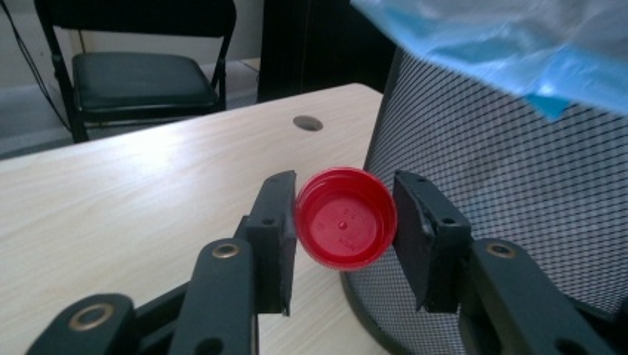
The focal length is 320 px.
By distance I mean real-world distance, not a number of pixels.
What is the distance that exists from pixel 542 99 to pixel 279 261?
90 millimetres

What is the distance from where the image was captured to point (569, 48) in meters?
0.10

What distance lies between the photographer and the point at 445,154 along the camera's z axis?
16.5cm

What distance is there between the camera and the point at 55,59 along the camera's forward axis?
80.6cm

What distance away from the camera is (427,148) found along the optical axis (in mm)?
173

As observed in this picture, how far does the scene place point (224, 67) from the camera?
1.06m

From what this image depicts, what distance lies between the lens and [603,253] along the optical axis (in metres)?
0.14

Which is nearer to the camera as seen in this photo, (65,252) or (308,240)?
(308,240)

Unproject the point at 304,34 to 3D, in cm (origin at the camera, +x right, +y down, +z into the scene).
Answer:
(-4.9, -70.6, 158.1)

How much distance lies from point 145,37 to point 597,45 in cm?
162.2

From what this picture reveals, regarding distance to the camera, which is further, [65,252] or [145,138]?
[145,138]

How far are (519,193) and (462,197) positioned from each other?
0.03m

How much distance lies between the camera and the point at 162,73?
3.532 ft

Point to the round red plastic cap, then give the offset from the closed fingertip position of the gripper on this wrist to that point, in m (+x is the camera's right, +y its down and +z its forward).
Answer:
(344, 227), offset (0.000, 0.008, -0.015)

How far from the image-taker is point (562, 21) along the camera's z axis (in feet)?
0.33

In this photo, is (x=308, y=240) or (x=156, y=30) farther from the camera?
(x=156, y=30)

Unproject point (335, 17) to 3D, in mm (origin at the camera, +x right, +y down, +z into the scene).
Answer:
(102, -774, 1540)

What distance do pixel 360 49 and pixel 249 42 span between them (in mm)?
658
